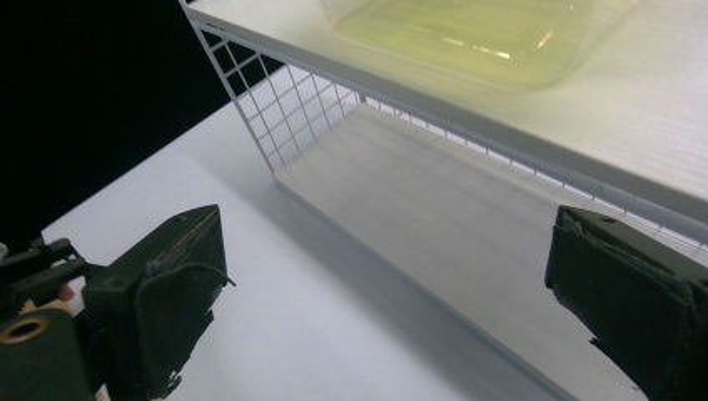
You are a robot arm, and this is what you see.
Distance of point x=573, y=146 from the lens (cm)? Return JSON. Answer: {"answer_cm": 11.5}
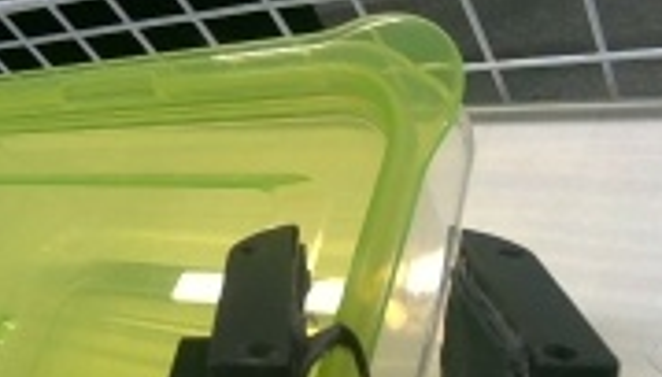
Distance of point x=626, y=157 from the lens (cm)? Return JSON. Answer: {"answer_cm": 17.1}
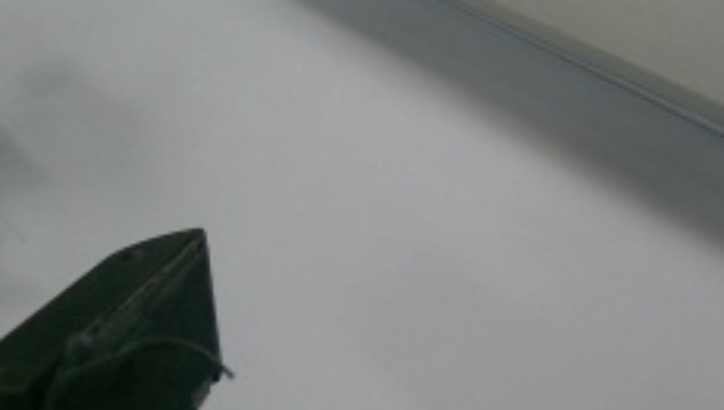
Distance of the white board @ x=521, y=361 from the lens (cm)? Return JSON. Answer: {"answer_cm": 20.7}
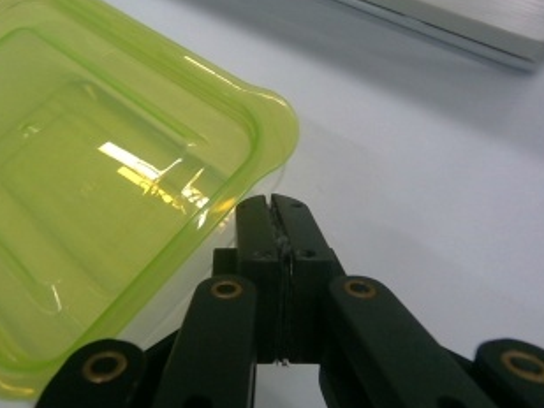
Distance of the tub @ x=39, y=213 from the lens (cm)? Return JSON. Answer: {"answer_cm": 16.1}
